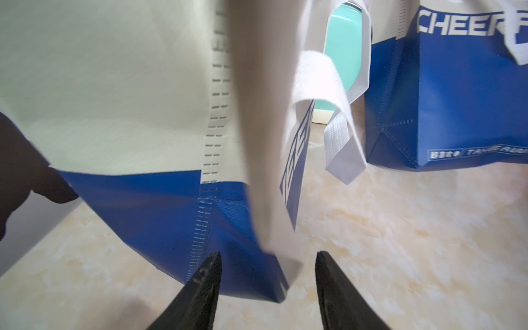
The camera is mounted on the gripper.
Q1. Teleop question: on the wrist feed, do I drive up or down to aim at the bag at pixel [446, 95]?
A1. Up.

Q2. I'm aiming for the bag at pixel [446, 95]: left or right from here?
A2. Right.

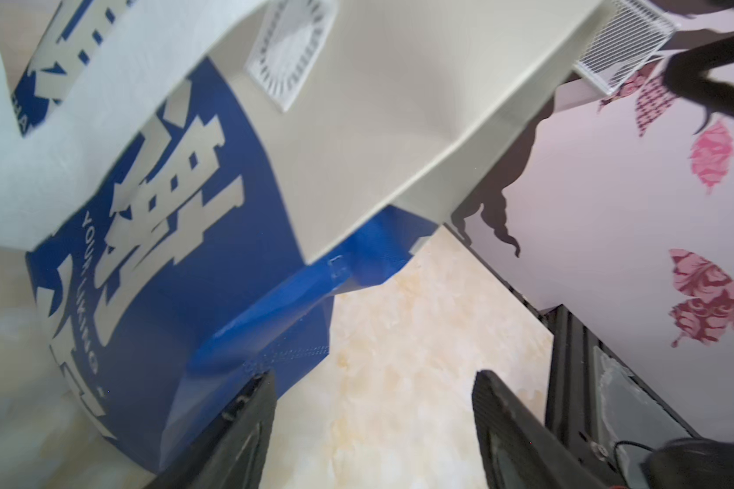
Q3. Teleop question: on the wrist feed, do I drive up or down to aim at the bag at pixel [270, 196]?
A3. Up.

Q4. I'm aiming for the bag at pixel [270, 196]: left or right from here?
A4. Left.

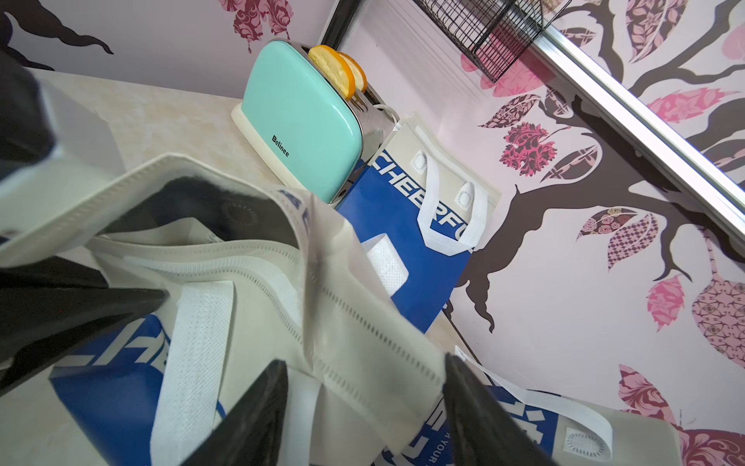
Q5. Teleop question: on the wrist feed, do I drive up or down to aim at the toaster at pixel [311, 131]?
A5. Up.

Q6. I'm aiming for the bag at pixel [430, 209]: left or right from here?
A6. Right.

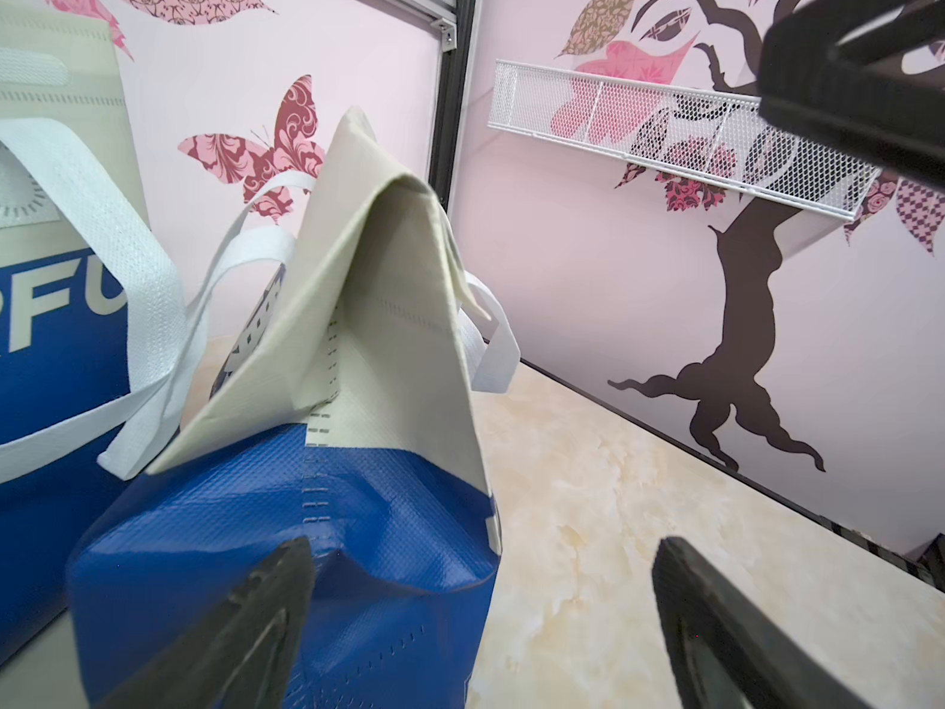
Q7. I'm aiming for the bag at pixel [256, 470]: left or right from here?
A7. Left.

